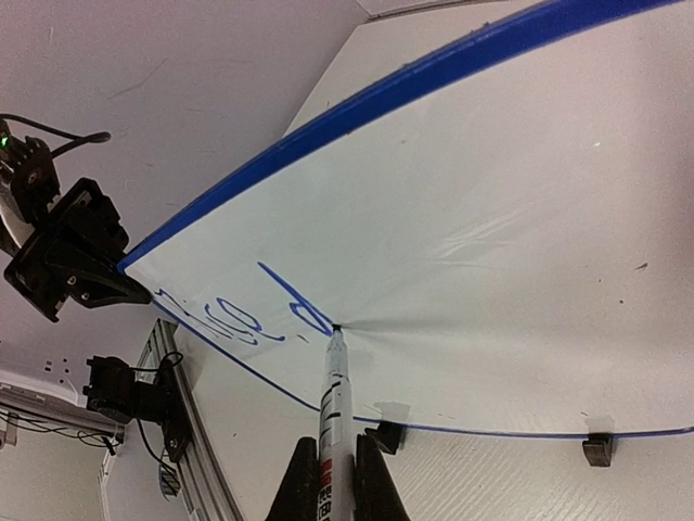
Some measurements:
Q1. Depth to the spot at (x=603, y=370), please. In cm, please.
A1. 10.9 centimetres

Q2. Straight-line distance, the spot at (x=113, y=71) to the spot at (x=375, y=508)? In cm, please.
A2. 66.1 centimetres

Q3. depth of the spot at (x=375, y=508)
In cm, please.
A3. 6.2 centimetres

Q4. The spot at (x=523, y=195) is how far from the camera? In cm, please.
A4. 7.0 centimetres

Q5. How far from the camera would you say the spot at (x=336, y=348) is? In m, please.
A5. 0.137 metres

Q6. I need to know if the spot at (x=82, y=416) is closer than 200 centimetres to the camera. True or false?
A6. True

